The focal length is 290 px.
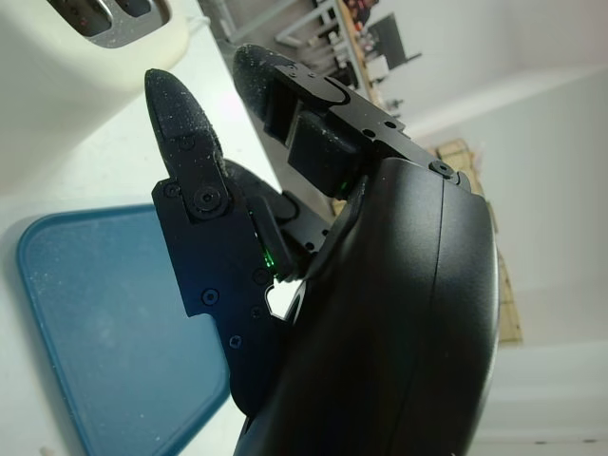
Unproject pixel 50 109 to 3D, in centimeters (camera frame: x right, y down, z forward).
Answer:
(-11.7, -5.5, 13.5)

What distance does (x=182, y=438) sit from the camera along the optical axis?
28.4cm

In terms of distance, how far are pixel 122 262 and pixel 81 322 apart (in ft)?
0.20

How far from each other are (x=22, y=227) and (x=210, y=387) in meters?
0.24

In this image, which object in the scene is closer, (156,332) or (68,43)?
(68,43)

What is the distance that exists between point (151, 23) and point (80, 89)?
7.0 centimetres

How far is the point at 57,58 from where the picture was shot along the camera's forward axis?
4.41 inches

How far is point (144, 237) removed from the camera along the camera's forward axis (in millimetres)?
300

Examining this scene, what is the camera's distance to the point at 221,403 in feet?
1.09

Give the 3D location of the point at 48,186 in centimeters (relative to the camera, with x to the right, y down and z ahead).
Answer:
(-20.8, -3.1, 23.9)

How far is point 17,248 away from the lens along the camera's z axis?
0.21 meters

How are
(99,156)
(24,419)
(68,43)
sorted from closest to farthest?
1. (68,43)
2. (24,419)
3. (99,156)

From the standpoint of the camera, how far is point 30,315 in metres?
0.21

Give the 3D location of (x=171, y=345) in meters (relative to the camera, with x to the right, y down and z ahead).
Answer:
(-0.129, 0.128, 0.299)

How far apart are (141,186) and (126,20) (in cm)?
19.3

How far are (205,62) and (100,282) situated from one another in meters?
0.40

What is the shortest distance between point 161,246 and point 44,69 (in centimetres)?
22.4

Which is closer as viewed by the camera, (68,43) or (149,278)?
(68,43)

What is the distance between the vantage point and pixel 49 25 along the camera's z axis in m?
0.11

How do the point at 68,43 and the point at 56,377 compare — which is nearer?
the point at 68,43

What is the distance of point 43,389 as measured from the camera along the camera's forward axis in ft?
0.67

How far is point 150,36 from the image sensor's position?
157 mm

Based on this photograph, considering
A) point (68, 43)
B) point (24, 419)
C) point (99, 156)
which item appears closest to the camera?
point (68, 43)
